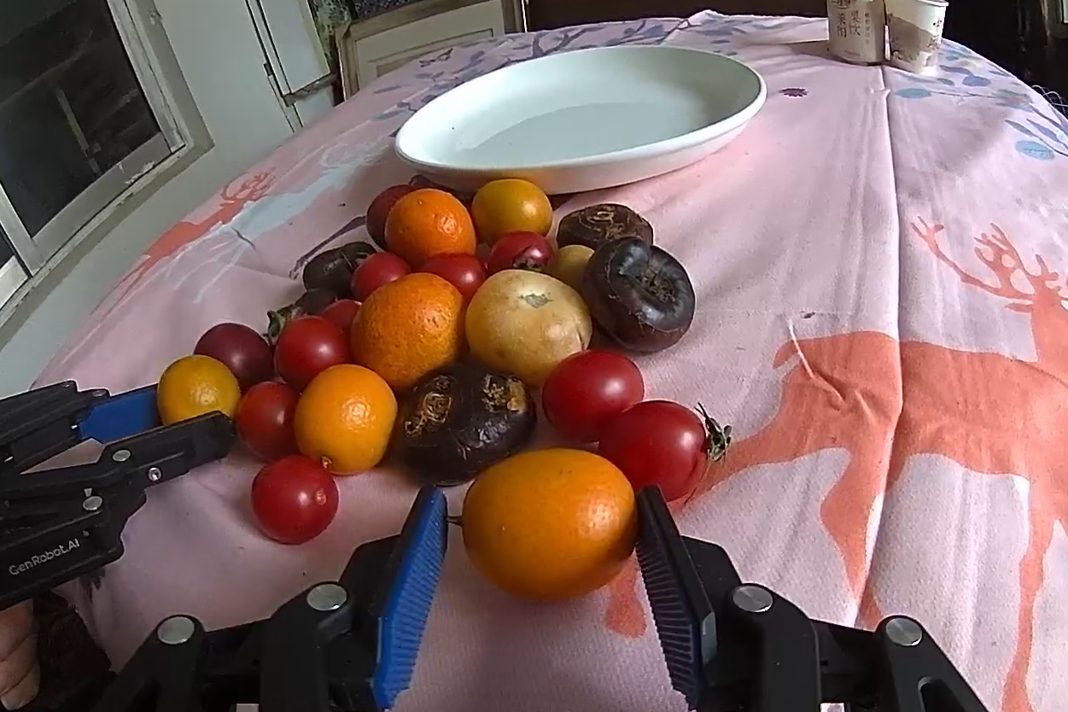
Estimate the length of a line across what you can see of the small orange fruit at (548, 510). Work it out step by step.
Actual size ≈ 3.5 cm
Edges: (548, 447), (548, 601)
Size in the image = 601 − 447 = 154 px
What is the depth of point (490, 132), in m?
0.378
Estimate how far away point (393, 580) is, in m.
0.079
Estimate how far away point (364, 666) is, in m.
0.062
